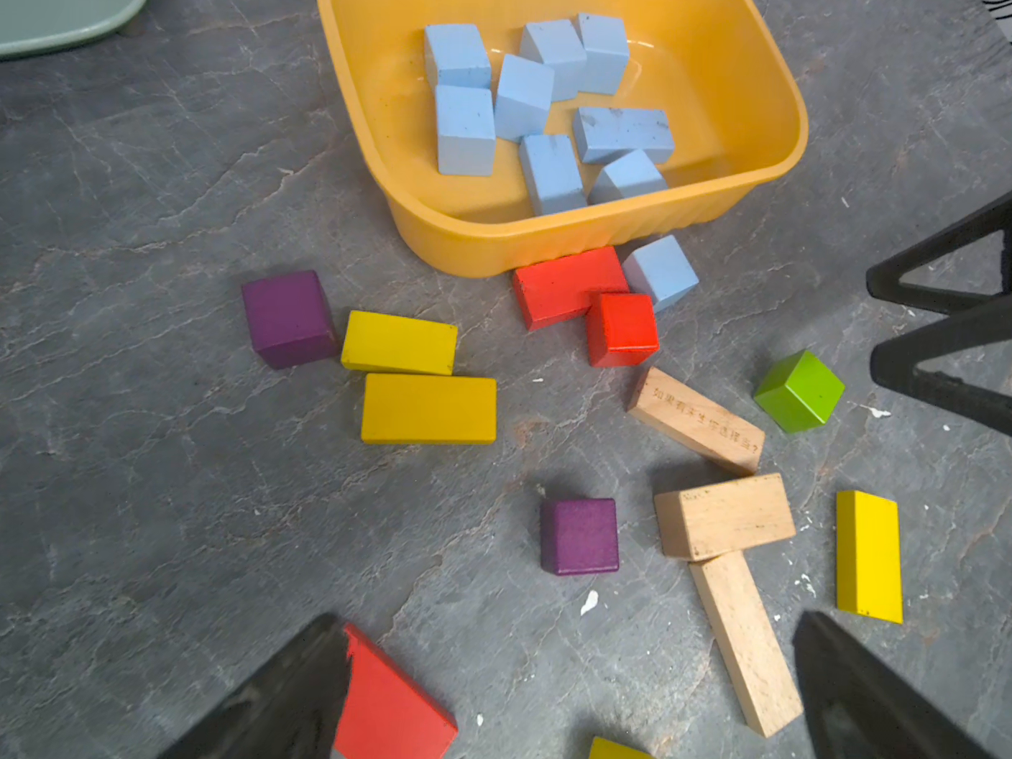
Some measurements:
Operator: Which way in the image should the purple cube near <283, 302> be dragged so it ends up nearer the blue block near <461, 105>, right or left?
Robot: right
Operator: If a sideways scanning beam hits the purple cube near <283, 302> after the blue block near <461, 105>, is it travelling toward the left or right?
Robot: left
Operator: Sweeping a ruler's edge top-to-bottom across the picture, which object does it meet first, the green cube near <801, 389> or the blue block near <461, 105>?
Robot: the blue block
